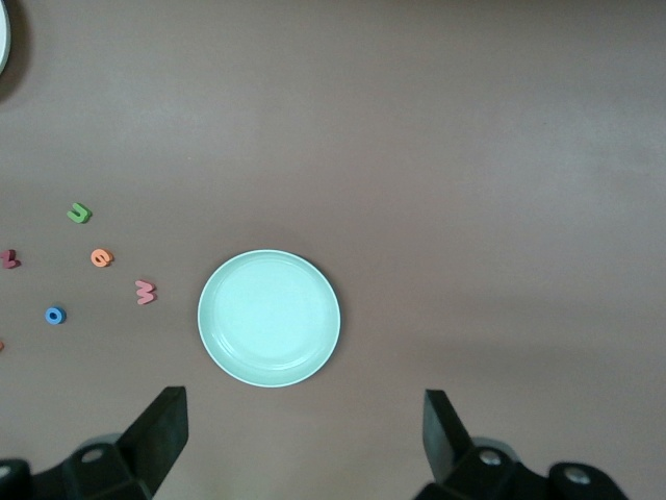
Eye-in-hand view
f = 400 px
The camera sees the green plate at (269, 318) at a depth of 581mm.
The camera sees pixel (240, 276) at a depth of 569mm.
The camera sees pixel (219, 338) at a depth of 582mm.
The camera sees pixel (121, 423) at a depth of 621mm.
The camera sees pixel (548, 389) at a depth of 584mm.
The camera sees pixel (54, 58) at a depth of 539mm.
